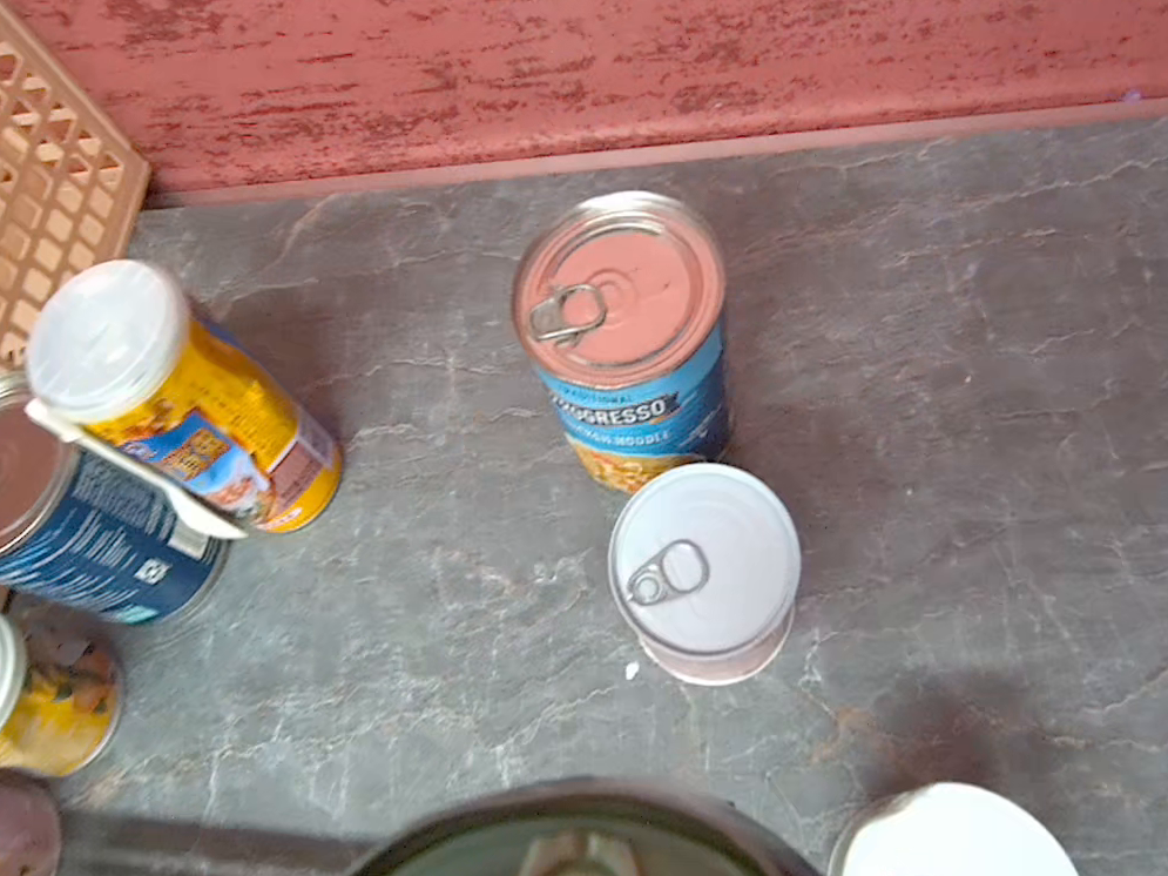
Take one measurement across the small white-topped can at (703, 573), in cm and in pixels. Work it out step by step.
True size ~ 7.4 cm
Endpoints: (610, 554), (796, 592)
Size in the image = sqrt((796 - 610)**2 + (592 - 554)**2) = 190 px
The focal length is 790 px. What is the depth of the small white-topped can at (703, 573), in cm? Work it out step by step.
Distance = focal length * true size / size in the image = 790 * 7.4 / 190 = 30.8 cm
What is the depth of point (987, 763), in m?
0.322
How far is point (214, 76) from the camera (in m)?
0.488
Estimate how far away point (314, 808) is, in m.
0.373
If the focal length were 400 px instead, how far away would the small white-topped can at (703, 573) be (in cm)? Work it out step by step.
Distance = focal length * true size / size in the image = 400 * 7.4 / 190 = 15.6 cm
